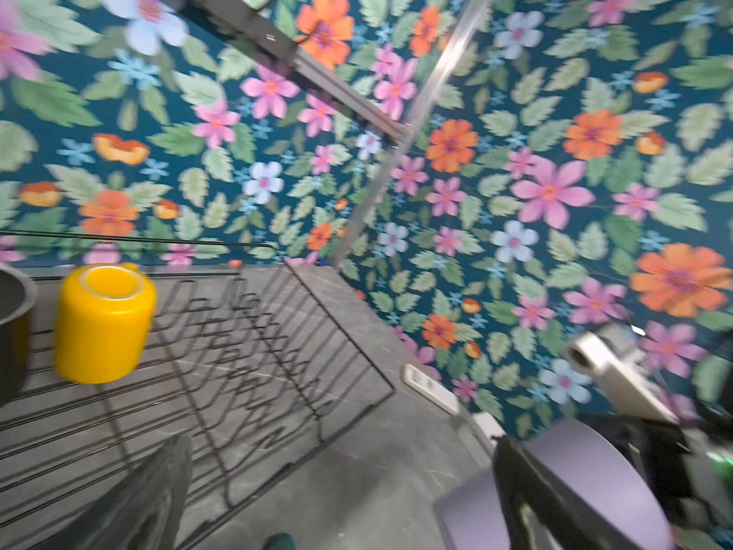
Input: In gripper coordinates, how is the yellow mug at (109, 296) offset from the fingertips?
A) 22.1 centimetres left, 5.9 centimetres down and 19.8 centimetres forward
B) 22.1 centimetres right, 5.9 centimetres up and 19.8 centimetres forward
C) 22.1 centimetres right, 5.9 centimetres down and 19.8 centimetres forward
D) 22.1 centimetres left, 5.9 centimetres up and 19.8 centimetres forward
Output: A
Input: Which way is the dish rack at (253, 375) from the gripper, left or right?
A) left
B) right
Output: A
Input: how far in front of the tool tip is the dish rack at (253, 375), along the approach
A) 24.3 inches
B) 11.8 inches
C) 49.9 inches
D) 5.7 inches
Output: B
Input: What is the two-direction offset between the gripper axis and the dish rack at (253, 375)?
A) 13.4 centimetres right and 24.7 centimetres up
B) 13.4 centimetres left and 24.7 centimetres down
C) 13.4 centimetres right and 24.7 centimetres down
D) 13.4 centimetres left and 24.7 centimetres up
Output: B
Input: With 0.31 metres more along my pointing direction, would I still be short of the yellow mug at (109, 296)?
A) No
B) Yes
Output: A
